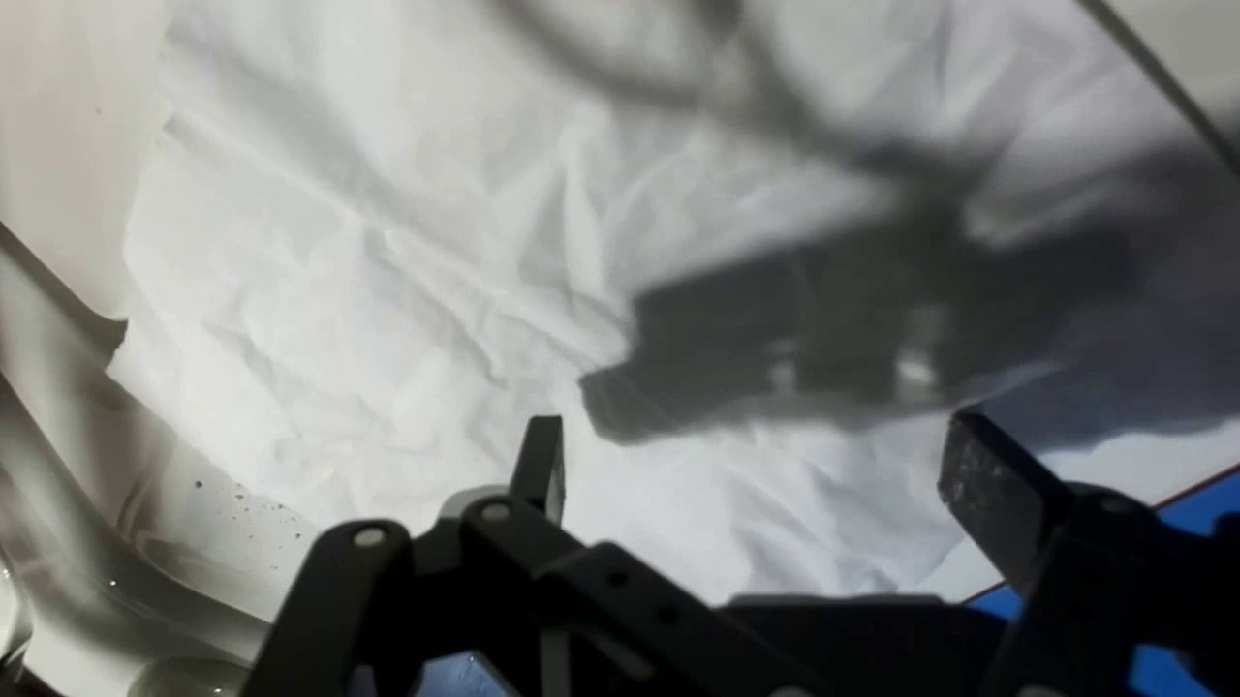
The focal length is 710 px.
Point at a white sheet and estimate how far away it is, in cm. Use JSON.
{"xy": [432, 185], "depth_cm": 14.3}
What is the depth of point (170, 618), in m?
0.273
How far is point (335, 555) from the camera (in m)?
0.102
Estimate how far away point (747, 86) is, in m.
0.123
